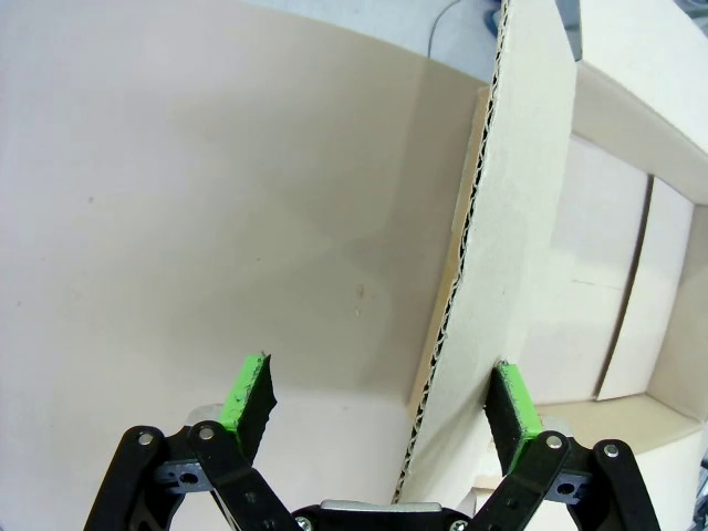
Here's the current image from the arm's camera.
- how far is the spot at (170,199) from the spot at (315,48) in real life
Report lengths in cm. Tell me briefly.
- Measured in 3D, the distance from the spot at (315,48) to the spot at (170,199) is 14cm.
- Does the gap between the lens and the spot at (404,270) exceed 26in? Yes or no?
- no
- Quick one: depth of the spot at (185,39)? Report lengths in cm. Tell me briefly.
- In camera coordinates, the spot at (185,39) has a depth of 21cm.
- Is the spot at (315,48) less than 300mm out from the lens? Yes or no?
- yes
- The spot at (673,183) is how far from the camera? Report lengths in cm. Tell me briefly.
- The spot at (673,183) appears at a camera distance of 32cm.
